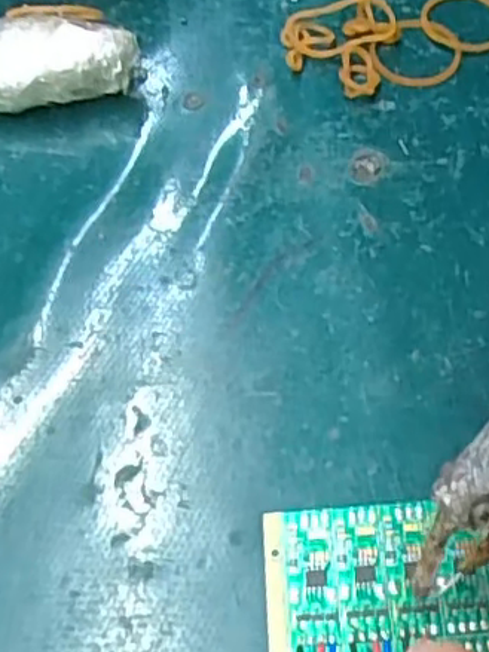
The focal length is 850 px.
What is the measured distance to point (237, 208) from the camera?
10.48 inches

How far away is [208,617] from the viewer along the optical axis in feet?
0.68

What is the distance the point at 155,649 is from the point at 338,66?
0.19 m

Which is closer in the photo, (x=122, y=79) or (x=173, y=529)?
(x=173, y=529)

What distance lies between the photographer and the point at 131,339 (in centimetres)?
24.7

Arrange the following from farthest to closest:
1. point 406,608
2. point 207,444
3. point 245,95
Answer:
point 245,95 > point 207,444 > point 406,608

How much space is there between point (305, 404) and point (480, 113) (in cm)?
12.1

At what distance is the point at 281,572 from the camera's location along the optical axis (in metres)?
0.21

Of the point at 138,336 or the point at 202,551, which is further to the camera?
the point at 138,336

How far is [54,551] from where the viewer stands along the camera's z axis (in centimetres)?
21.9

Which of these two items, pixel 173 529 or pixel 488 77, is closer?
pixel 173 529

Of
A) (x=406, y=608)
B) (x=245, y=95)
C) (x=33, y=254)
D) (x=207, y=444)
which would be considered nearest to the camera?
(x=406, y=608)

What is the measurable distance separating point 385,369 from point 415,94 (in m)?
0.10

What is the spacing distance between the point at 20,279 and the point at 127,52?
84 mm

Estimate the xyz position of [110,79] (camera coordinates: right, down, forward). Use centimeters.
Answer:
(-4.4, -8.1, 28.0)

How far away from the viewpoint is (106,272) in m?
0.26

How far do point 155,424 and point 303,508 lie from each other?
0.05 metres

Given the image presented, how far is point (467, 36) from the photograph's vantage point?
0.30 metres

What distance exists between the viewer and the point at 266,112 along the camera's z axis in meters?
0.28

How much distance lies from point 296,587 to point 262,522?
0.060 ft

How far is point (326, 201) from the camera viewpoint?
0.870 feet

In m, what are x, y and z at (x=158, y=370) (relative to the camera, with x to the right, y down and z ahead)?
(-0.024, 0.012, 0.241)

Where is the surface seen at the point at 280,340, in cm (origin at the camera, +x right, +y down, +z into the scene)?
(1.0, 0.4, 24.3)
